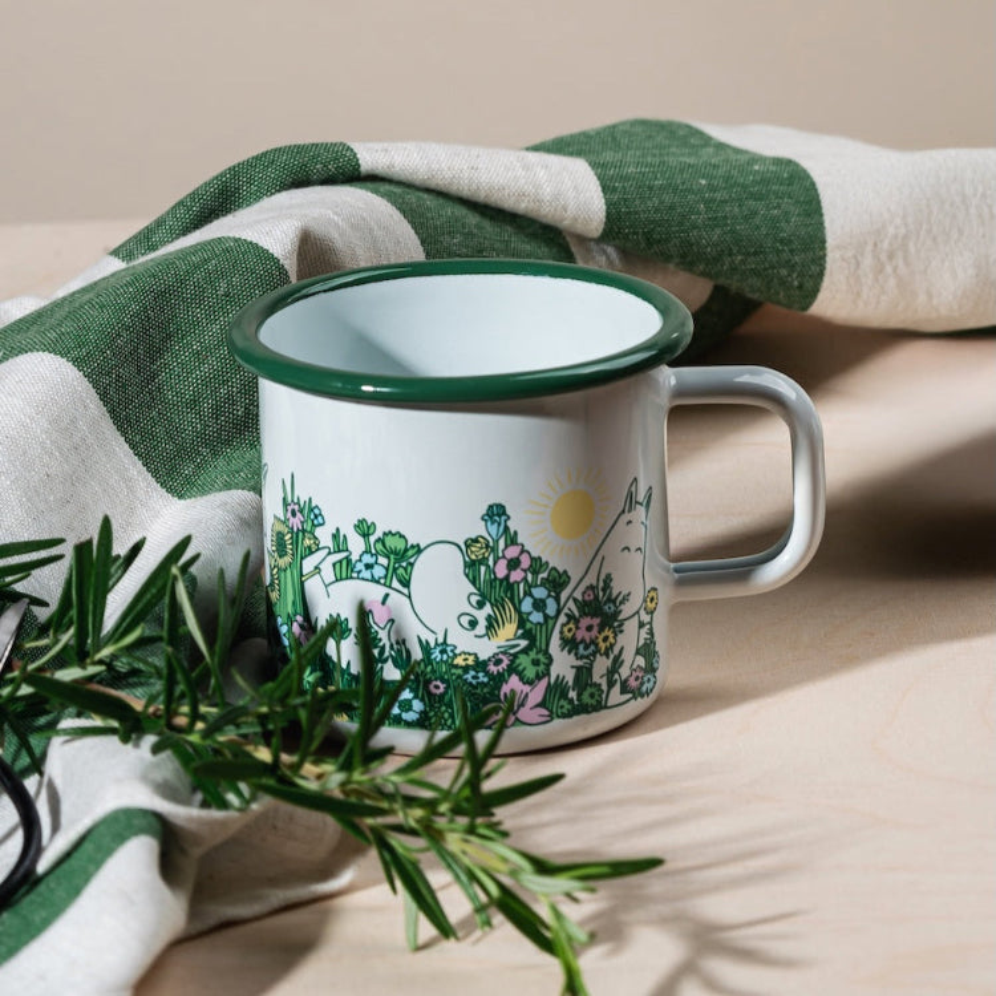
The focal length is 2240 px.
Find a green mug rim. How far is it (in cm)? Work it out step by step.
Pixel: (456, 387)
Edges: (229, 343), (691, 331)
Span in the image = √((691 - 229)² + (343 - 331)²) = 462 px
Real span ≈ 8.5 cm
Distance from the camera = focal length · real span / span in the image = 2240 · 8.5 / 462 = 41.2 cm
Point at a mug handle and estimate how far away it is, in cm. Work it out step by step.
Pixel: (802, 481)
Edges: (757, 367), (757, 592)
Span in the image = 592 - 367 = 225 px
Real span ≈ 4.5 cm
Distance from the camera = focal length · real span / span in the image = 2240 · 4.5 / 225 = 44.8 cm
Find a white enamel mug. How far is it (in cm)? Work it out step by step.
Pixel: (494, 484)
Edges: (231, 344), (773, 587)
Span in the image = √((773 - 231)² + (587 - 344)²) = 594 px
Real span ≈ 11.1 cm
Distance from the camera = focal length · real span / span in the image = 2240 · 11.1 / 594 = 41.9 cm
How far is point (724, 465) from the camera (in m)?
0.574
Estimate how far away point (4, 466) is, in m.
0.468
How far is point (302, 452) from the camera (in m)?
0.417
